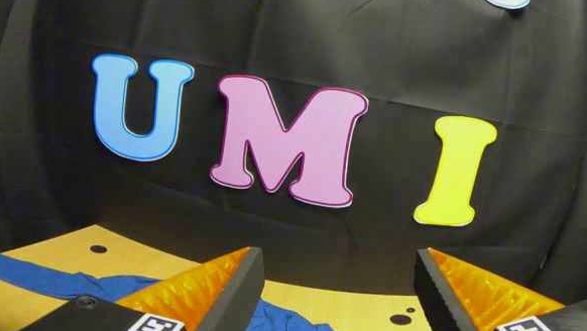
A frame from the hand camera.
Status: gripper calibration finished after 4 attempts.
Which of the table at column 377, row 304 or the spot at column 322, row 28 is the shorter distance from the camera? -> the spot at column 322, row 28
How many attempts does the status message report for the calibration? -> 4 attempts
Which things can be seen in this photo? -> In view are three large colourful letters, a black backdrop, a tan surface, blue fabric and two gripper fingers.
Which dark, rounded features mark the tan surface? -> Holes
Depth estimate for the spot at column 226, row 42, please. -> 28.8 in
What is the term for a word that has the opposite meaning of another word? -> An antonym
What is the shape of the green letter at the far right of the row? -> The letter at the far right is an I, but it is yellow rather than green.
